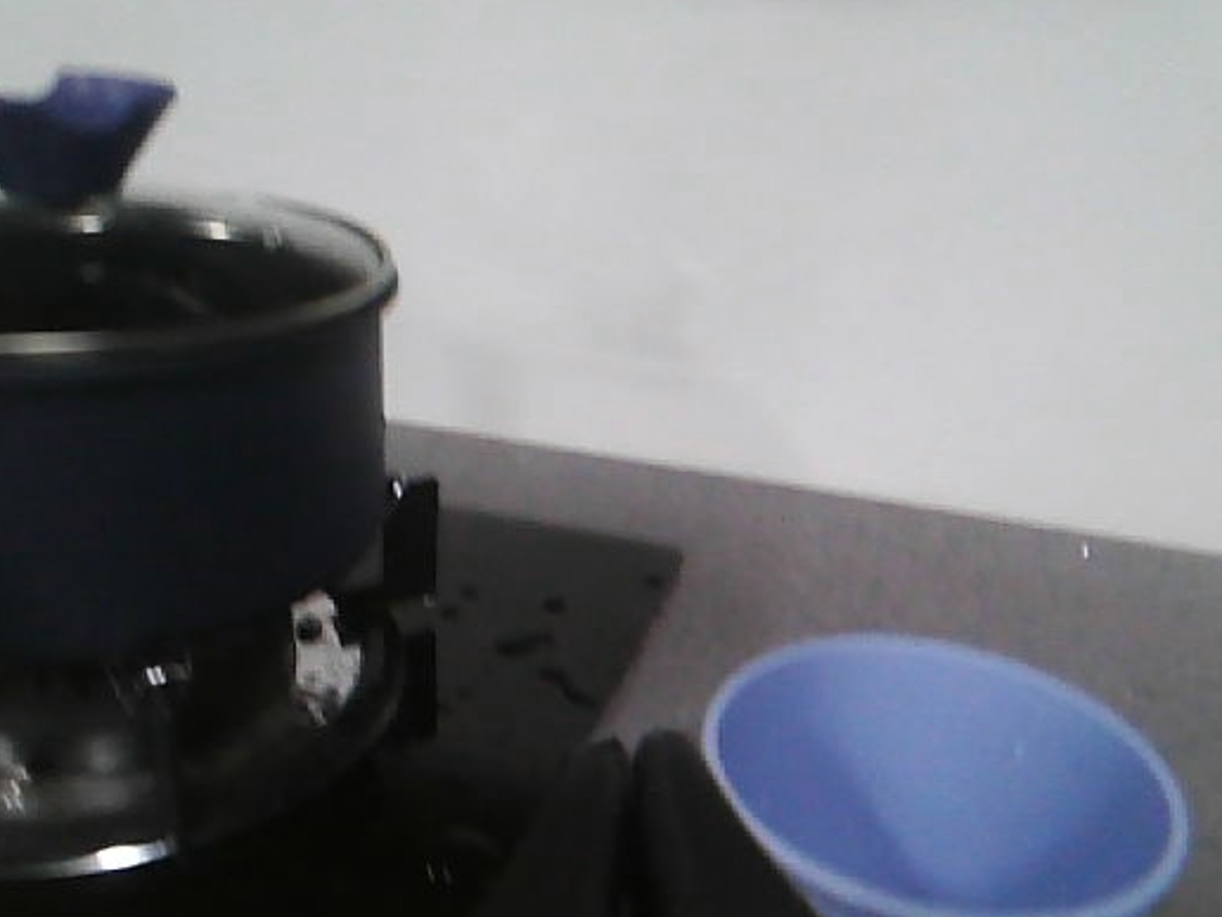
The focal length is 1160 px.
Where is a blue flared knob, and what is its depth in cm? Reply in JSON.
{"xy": [58, 148], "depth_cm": 29.5}
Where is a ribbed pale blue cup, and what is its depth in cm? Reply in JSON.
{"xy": [979, 828], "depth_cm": 25.3}
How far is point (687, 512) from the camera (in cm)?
54.5
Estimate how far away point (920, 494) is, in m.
0.567
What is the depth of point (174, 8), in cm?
56.2
